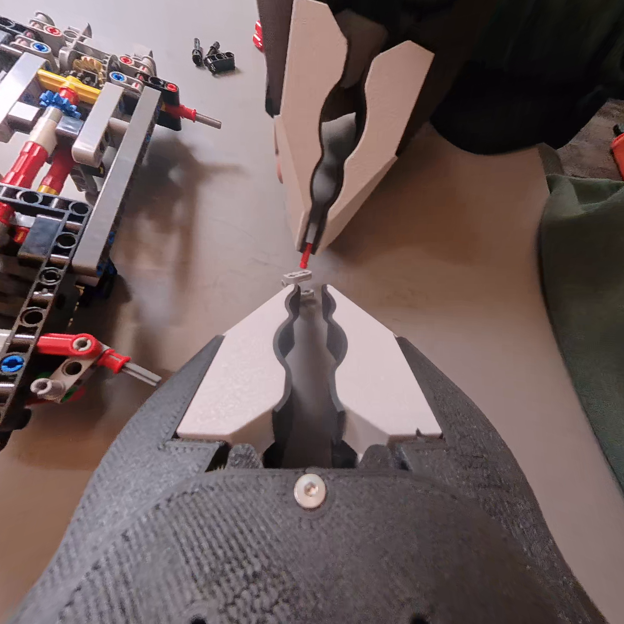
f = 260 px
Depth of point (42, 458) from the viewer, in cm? Point (42, 458) sits about 11.7 centimetres away.
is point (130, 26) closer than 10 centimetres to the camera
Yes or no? no
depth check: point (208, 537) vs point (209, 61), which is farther Point (209, 61) is deeper.
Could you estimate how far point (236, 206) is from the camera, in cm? Maybe 17.6 centimetres.
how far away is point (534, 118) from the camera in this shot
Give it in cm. About 23.7 centimetres.
